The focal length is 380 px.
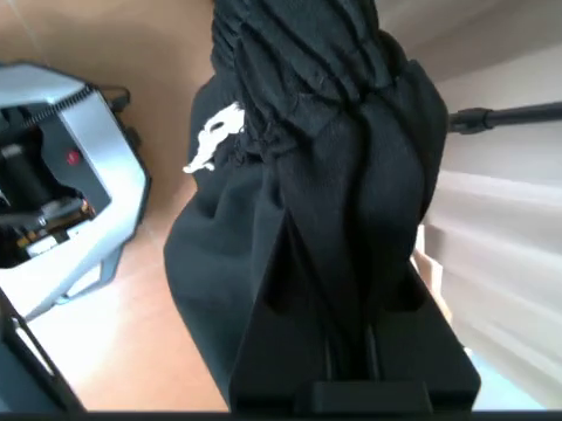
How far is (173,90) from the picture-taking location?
110.6 cm

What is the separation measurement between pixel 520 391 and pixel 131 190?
1334 millimetres

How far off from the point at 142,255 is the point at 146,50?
0.597m

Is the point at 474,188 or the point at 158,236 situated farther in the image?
the point at 158,236

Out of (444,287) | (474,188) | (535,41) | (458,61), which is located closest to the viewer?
(535,41)

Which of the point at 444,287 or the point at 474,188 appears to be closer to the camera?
the point at 474,188

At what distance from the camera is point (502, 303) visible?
1045mm

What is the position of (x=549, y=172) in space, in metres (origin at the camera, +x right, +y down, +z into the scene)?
(0.478, -0.068, 0.640)

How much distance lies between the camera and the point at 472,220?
3.216ft

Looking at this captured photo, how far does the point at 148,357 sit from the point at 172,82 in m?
0.861

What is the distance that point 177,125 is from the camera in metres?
1.123

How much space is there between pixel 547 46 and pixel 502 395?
1.174 metres

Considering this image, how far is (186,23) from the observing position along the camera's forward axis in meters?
1.091

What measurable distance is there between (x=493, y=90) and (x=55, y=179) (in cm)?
93.4

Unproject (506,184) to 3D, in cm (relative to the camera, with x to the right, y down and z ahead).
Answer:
(47.1, -5.5, 76.1)

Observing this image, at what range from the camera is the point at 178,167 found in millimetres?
1148

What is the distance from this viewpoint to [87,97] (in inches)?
32.51

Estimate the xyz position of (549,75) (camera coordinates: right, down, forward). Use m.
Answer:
(0.400, -0.202, 0.535)

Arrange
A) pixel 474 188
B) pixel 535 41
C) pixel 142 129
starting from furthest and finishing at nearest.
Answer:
pixel 142 129, pixel 474 188, pixel 535 41

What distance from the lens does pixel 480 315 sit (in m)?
1.230

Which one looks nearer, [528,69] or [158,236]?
[528,69]

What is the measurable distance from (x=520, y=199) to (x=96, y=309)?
3.868 feet

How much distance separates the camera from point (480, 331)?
128.7 cm
